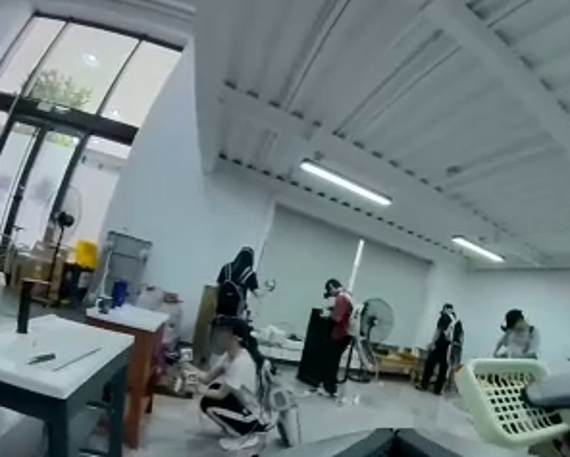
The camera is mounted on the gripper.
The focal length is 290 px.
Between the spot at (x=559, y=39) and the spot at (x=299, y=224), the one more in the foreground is the spot at (x=559, y=39).
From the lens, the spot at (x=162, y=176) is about 4.6 m away.
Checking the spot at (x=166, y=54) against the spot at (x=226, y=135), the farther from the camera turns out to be the spot at (x=166, y=54).
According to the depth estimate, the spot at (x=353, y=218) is 5.1 m from the camera.
